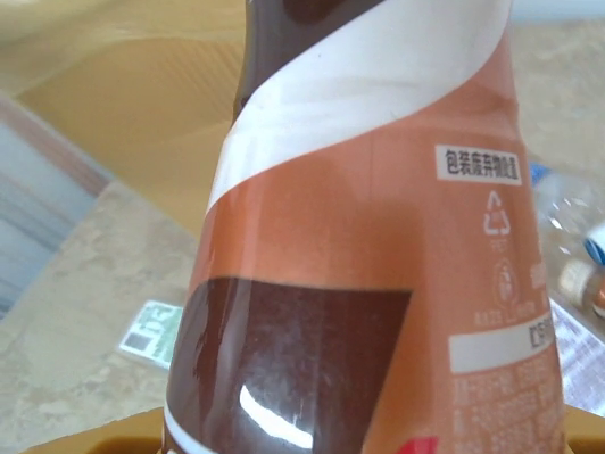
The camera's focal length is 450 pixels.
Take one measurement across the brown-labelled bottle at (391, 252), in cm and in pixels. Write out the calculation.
Real size ≈ 4.8 cm
Edge pixels: (198, 252), (539, 252)
Apparent size = 539 − 198 = 341 px
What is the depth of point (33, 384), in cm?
49.5
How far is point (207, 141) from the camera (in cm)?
28.1
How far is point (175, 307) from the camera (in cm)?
42.6
